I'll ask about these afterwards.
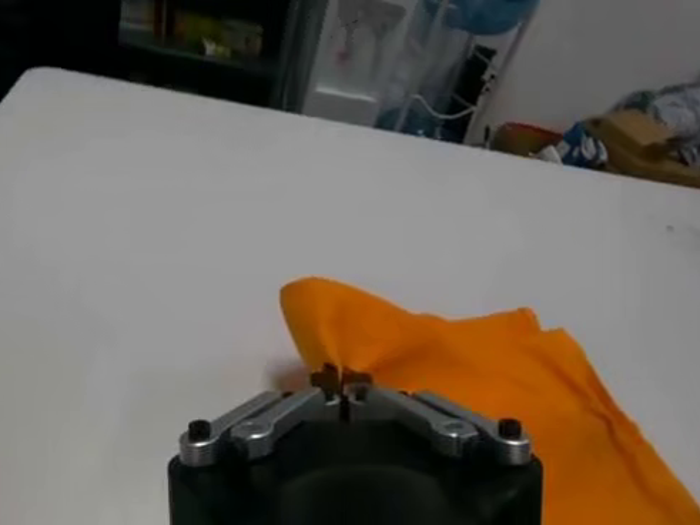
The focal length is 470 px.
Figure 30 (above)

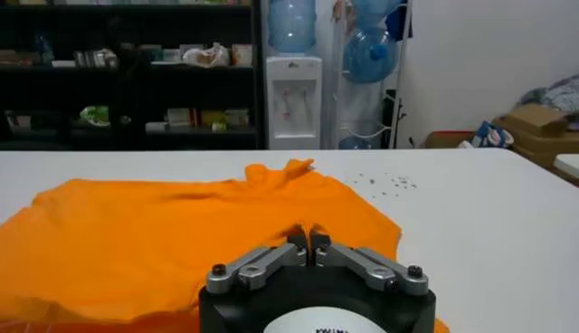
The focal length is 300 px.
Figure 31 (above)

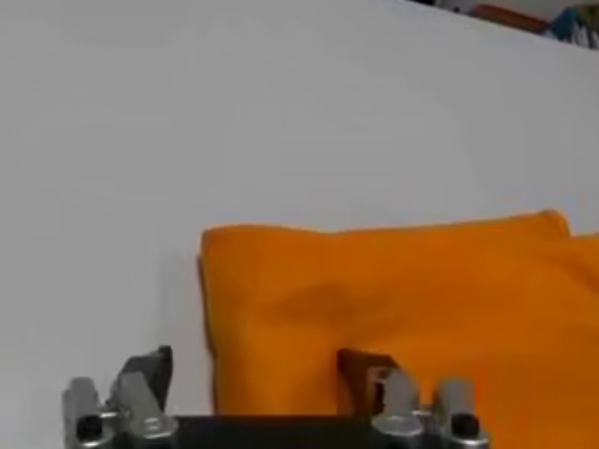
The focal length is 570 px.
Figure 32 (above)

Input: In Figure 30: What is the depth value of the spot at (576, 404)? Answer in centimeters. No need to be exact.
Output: 33 cm.
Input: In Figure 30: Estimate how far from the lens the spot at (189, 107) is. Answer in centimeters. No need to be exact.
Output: 55 cm.
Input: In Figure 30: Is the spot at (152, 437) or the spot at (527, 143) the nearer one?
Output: The spot at (152, 437).
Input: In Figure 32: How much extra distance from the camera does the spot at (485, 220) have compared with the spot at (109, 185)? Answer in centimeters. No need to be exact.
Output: 8 cm.
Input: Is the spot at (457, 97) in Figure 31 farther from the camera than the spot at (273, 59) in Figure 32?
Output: Yes.
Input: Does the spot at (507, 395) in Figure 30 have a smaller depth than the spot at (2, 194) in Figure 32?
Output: No.
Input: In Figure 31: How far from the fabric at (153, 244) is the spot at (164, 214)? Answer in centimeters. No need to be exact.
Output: 7 cm.
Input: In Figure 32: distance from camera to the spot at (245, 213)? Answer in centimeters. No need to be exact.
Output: 31 cm.
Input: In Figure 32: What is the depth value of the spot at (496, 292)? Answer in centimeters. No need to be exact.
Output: 32 cm.
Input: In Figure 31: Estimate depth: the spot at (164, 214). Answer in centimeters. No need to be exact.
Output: 43 cm.
